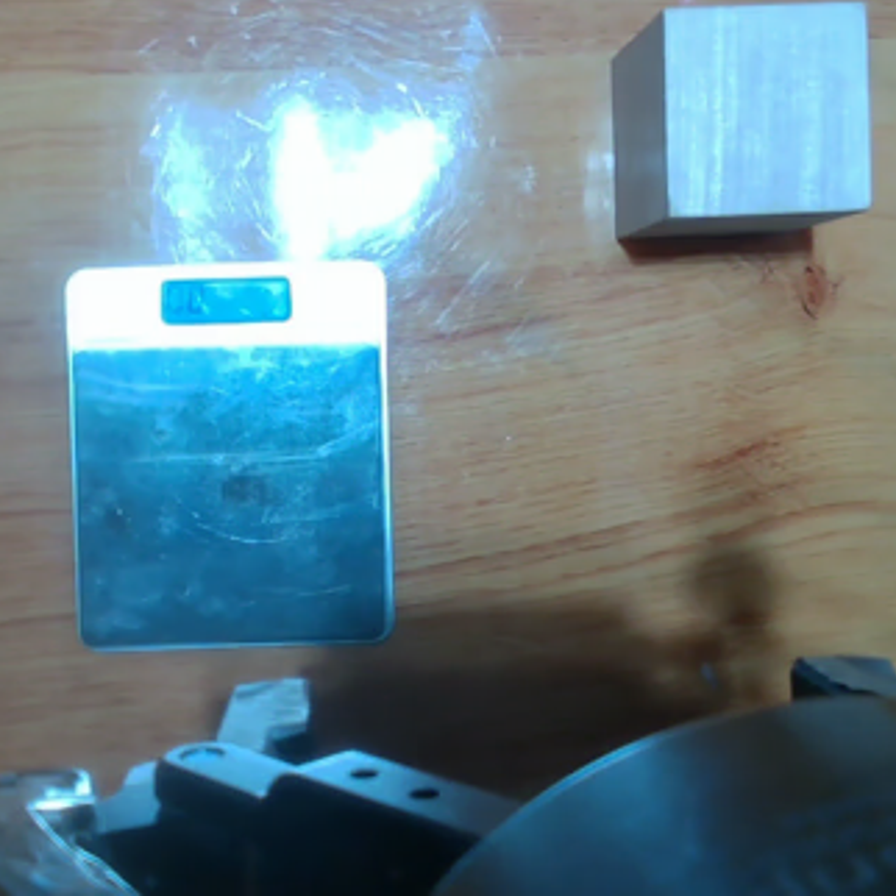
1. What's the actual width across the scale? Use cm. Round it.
10cm
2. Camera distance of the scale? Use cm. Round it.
41cm
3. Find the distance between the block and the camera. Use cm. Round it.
36cm
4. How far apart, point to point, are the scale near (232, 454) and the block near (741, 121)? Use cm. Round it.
19cm
